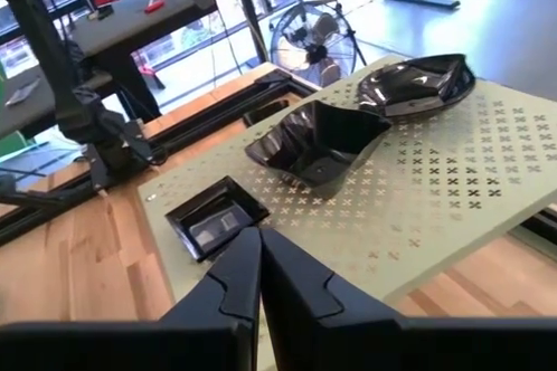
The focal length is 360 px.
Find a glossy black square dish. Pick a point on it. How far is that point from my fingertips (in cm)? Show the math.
Where the fingertips would meet: at (264, 241), depth: about 10.9 cm
Glossy black square dish: at (207, 221), depth: about 28.3 cm
Forward = object depth - fingertip depth = 28.3 - 10.9 = 17.4 cm
Right of the fingertips: about -2.7 cm
Down from the fingertips: about 1.4 cm
Total distance = sqrt(forward^2 + right^2 + down^2) = sqrt(17.4^2 + (-2.7)^2 + 1.4^2) = 17.7 cm
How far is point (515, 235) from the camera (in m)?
0.363
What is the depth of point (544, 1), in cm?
234.4
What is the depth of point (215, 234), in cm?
27.0
